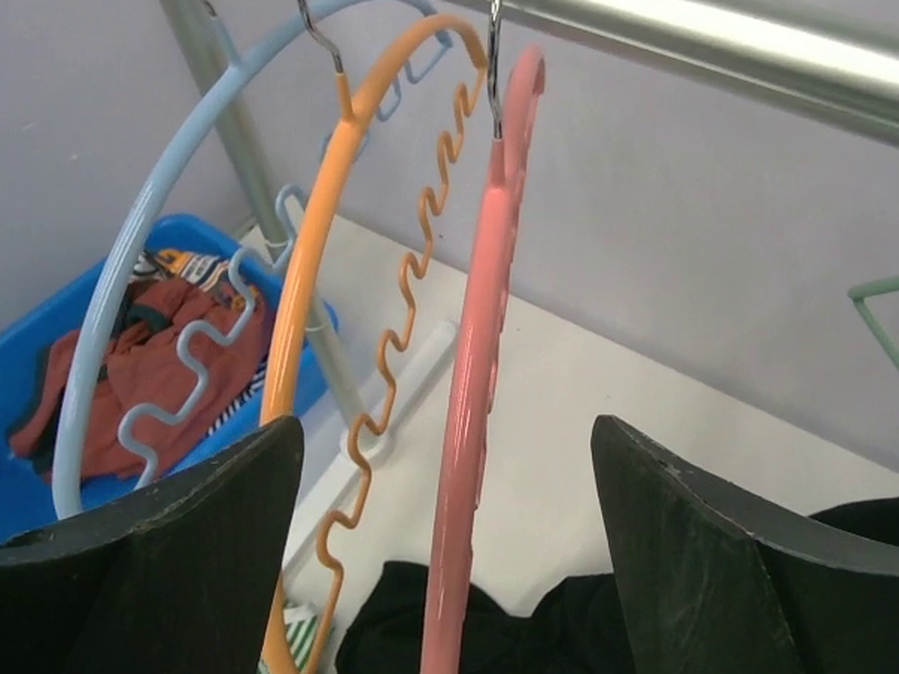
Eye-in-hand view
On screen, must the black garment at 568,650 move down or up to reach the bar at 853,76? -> Up.
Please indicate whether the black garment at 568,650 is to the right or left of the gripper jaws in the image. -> Right.
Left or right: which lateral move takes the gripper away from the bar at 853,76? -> Left.
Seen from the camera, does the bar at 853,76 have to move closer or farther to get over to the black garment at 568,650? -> Farther.
